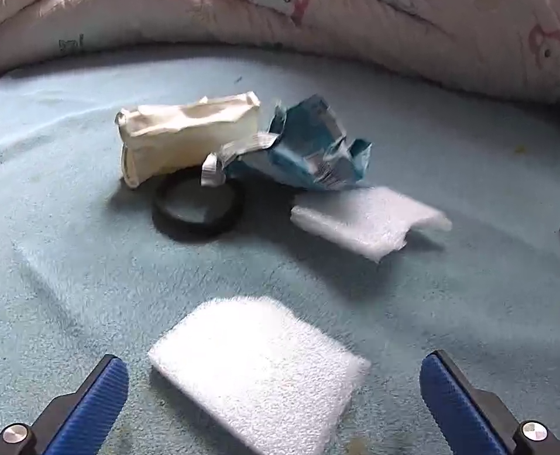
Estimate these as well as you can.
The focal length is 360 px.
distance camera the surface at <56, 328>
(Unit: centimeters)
Approximately 13.2 centimeters.
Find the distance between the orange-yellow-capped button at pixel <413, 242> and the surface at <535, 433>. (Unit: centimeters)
There isn't an orange-yellow-capped button in this view.
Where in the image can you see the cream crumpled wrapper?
<183, 130>
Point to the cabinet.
I don't see any cabinet in this image.
